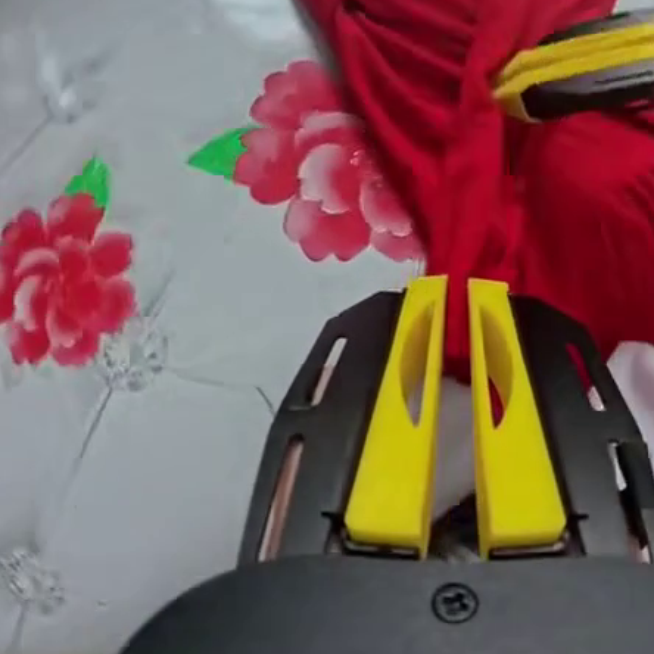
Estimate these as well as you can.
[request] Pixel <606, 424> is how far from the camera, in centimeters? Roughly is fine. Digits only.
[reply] 7
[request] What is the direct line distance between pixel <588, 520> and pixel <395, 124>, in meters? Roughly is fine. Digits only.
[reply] 0.23
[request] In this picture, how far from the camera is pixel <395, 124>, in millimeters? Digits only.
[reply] 225
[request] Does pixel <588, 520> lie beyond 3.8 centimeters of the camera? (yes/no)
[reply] Yes.
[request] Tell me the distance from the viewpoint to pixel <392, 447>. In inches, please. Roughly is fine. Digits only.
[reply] 3
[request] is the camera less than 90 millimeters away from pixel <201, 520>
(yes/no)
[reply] No.
